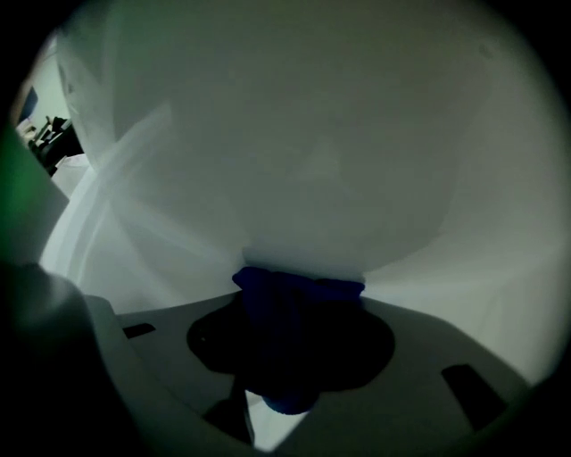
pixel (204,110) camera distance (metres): 0.060
